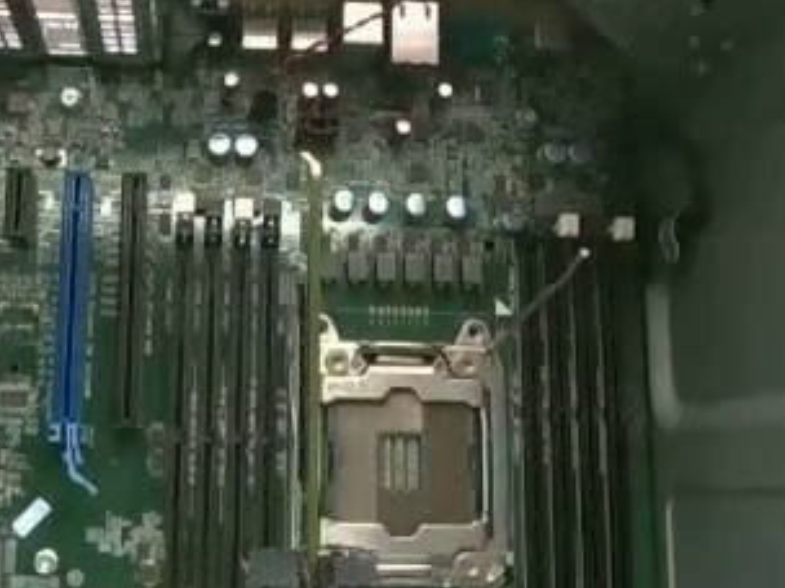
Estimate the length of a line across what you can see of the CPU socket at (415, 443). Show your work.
Physical span ≈ 8.4 cm
Edge pixels: (415, 344), (415, 586)
Span in pixels = 586 - 344 = 242 px
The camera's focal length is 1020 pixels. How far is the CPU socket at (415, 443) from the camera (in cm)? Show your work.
Depth = focal length × physical span / span in pixels = 1020 × 8.4 / 242 = 35.4 cm
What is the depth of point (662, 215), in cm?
36.8
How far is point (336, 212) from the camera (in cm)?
37.0
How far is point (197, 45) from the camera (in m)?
0.38
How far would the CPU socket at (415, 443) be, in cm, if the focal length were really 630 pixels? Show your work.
Depth = focal length × physical span / span in pixels = 630 × 8.4 / 242 = 21.9 cm
